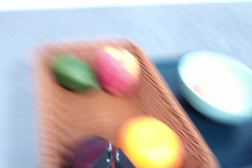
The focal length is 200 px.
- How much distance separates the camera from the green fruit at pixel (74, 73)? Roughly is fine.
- 34 centimetres
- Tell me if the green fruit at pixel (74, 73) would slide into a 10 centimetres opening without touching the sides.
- yes
